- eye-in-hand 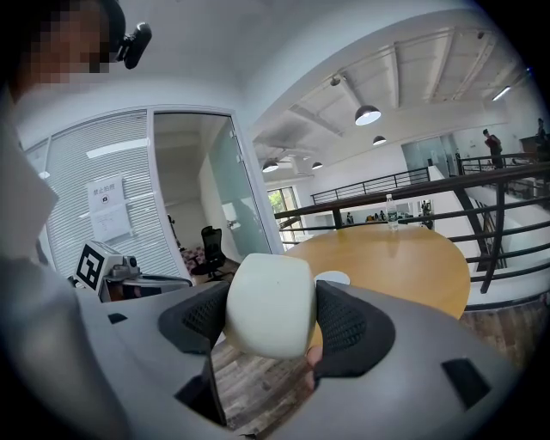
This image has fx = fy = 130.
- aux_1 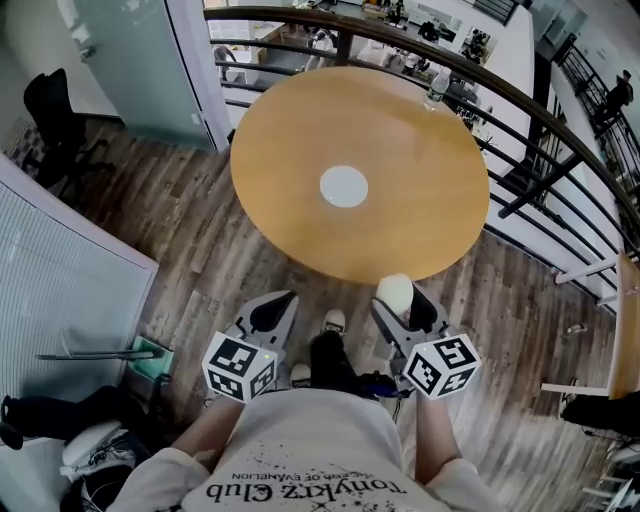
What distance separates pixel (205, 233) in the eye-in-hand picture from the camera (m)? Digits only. 2.44
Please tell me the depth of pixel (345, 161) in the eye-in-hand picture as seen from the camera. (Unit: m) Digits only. 6.68
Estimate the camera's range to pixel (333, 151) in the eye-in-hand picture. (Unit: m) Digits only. 6.85
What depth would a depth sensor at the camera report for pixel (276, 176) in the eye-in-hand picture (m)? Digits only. 6.36
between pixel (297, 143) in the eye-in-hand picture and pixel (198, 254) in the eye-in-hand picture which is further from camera pixel (297, 143) in the eye-in-hand picture
